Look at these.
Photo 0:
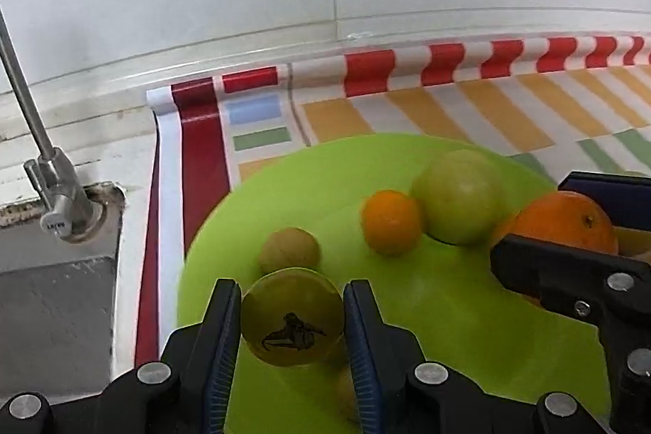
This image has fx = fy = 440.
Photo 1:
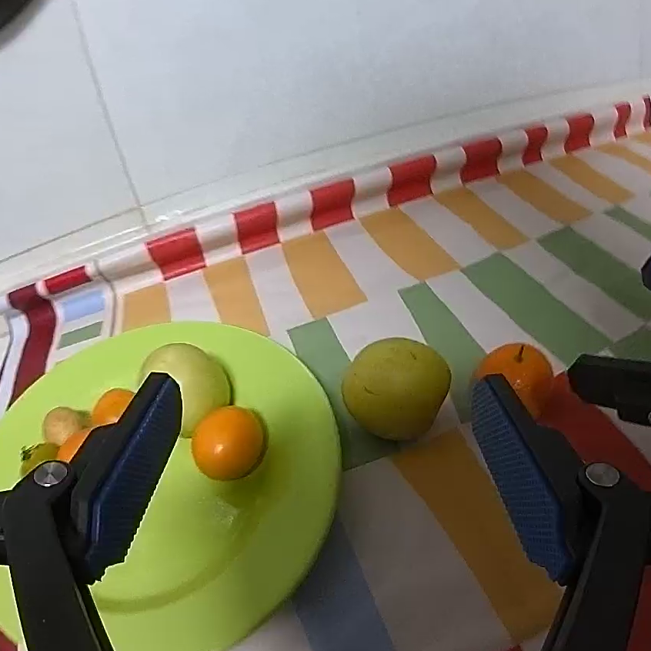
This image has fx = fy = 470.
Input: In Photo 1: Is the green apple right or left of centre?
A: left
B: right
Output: A
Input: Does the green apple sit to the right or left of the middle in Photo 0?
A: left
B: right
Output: B
